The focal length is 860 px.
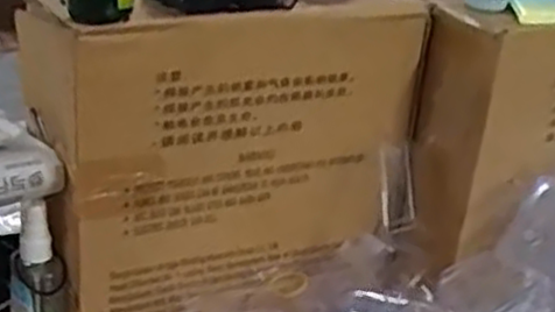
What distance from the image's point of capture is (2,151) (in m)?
0.590

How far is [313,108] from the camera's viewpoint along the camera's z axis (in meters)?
0.649

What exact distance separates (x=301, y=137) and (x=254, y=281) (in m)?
0.123

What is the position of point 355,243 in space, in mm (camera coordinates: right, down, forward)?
(64, 73, 708)

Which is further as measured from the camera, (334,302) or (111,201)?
(334,302)

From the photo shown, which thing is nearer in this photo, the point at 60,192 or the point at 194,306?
the point at 60,192

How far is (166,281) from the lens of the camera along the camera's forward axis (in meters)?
0.644

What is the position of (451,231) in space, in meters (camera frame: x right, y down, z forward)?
(0.137, 0.060, 0.685)

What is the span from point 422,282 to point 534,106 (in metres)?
0.160

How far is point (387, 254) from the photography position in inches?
27.88

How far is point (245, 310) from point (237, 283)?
0.073 ft

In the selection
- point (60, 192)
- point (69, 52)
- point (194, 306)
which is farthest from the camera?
point (194, 306)

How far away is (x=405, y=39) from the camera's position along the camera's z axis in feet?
2.188

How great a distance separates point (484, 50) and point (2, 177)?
0.349 metres

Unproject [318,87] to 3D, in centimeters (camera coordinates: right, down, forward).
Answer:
(3.0, -5.0, 64.2)

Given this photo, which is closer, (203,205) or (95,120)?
(95,120)

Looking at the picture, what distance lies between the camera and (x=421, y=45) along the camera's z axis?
0.678m

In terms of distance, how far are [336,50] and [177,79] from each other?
5.06 inches

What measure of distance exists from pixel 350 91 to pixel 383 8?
0.065 metres

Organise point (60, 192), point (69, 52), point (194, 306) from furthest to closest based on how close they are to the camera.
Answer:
1. point (194, 306)
2. point (60, 192)
3. point (69, 52)

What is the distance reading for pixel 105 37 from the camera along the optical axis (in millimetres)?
543

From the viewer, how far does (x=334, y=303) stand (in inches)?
26.77

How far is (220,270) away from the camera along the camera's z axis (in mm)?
664
